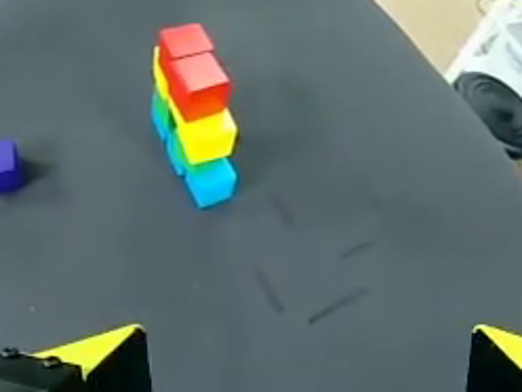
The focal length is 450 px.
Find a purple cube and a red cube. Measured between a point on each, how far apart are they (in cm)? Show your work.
Purple cube: at (1, 161), depth ≈ 27.2 cm
Red cube: at (196, 81), depth ≈ 26.3 cm
Offset across the image ≈ 17.2 cm
Depth offset = 27.2 - 26.3 = 0.9 cm
Straight-line distance = √(offset across the image² + depth offset²) = √(17.2² + 0.9²) = 17.2 cm
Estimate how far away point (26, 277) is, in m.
0.264
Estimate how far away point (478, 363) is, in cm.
10.2
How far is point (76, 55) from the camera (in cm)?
38.4
